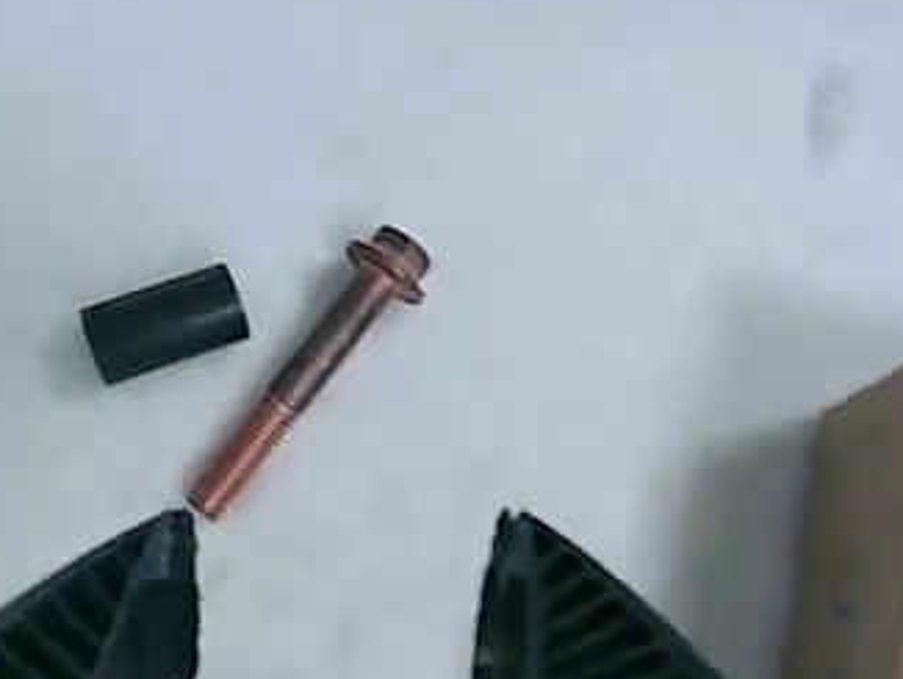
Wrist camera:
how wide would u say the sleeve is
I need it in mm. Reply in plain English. It's about 17 millimetres across.
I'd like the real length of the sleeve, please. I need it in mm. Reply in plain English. 34 millimetres, roughly.
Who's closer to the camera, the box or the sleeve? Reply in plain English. the box
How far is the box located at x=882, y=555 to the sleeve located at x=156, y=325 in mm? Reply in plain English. Close to 148 millimetres.
